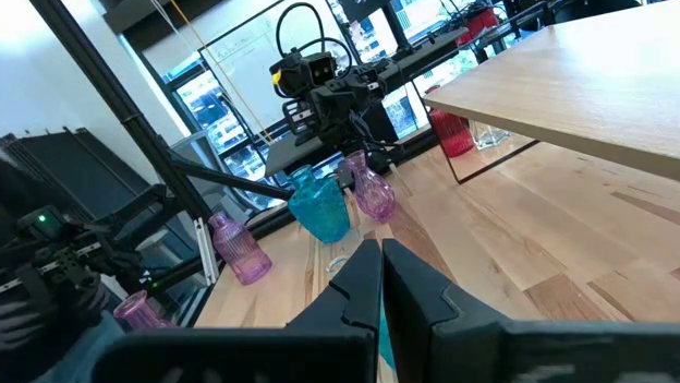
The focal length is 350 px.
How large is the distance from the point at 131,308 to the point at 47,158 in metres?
2.843

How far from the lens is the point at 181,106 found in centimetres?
337.7

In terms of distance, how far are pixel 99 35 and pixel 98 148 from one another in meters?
0.962

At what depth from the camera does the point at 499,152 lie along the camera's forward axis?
0.564 metres

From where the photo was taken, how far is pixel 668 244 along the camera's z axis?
272 millimetres

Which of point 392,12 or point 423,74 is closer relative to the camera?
point 423,74

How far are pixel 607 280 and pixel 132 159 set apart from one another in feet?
12.217

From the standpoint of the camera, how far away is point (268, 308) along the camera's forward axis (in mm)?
511

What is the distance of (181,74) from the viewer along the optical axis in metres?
3.271

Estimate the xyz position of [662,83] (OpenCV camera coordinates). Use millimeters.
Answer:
(181, -61, 194)

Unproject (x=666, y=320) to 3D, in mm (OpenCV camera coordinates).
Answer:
(216, 85, 227)

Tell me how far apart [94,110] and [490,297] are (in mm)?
3642

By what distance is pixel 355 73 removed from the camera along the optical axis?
60.6 centimetres

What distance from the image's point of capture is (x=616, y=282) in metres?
0.269

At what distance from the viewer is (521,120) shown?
25.1 centimetres

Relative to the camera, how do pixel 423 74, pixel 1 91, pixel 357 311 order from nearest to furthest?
pixel 357 311, pixel 423 74, pixel 1 91

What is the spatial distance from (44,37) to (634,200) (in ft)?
12.763

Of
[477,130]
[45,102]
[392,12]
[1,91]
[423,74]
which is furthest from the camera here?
[45,102]

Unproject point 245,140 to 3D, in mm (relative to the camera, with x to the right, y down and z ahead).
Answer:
(-919, -501, 3483)

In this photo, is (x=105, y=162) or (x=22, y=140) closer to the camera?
(x=22, y=140)

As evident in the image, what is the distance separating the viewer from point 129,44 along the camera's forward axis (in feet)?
10.354

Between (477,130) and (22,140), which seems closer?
(477,130)

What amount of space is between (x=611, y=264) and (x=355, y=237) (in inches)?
13.64
